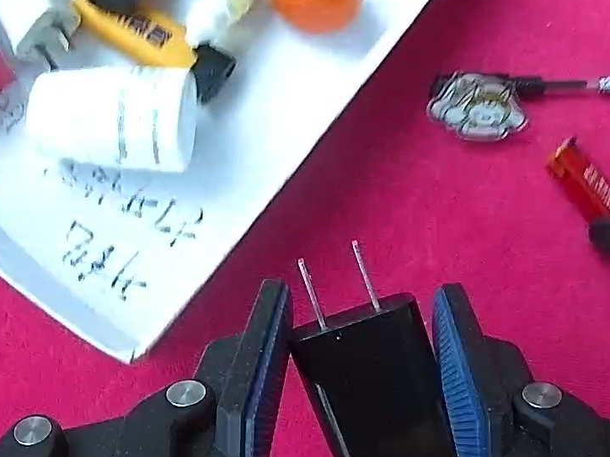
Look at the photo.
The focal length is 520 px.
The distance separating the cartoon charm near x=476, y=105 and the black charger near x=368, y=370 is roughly 142mm.
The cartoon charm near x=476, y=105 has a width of 30mm.
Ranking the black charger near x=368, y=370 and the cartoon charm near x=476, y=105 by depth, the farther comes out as the cartoon charm.
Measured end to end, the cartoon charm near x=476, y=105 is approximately 43mm.
